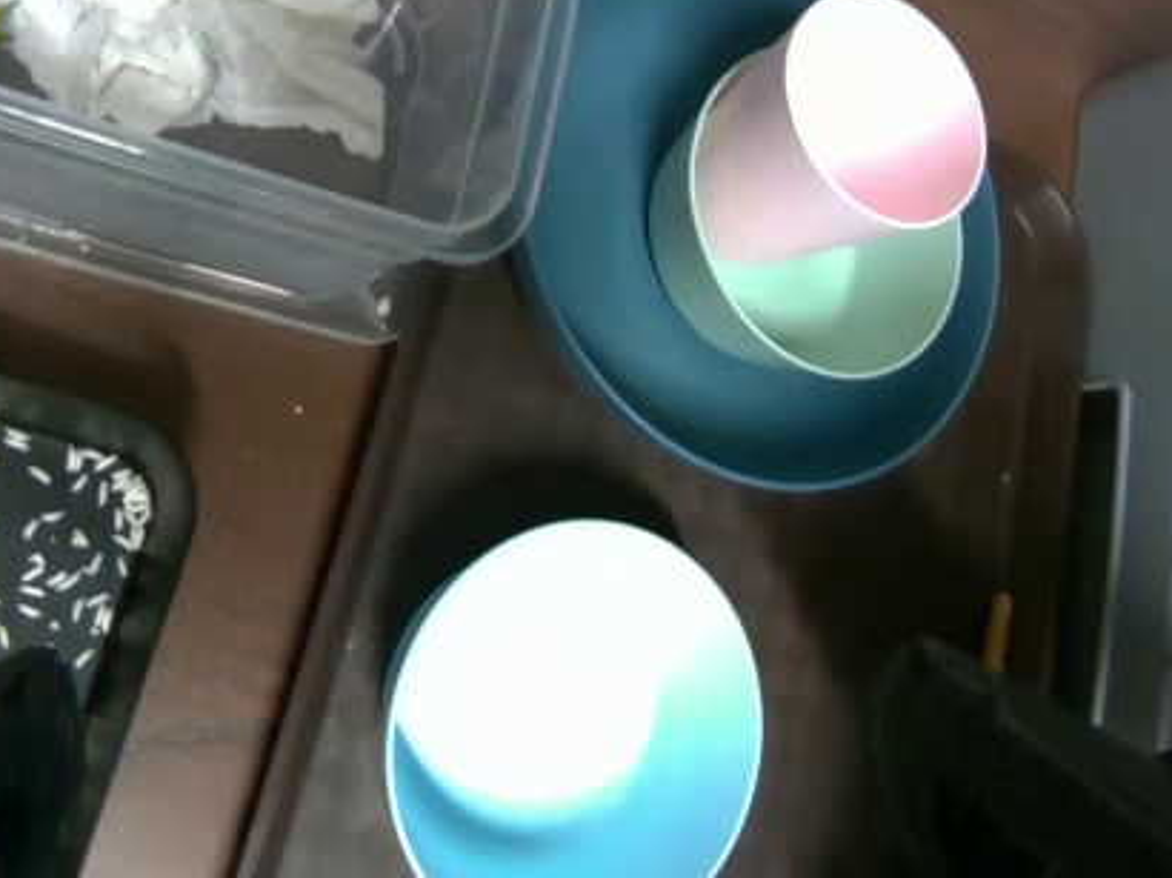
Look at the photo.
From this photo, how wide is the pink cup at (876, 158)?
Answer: 9.1 centimeters
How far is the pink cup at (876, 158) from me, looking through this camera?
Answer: 30.5 centimeters
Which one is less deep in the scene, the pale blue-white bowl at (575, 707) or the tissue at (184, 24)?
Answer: the tissue
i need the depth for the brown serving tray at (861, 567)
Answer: 36.7 centimeters
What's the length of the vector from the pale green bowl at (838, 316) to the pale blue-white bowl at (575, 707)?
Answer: 17.2 centimeters
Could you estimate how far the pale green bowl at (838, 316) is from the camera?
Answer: 34.7 centimeters
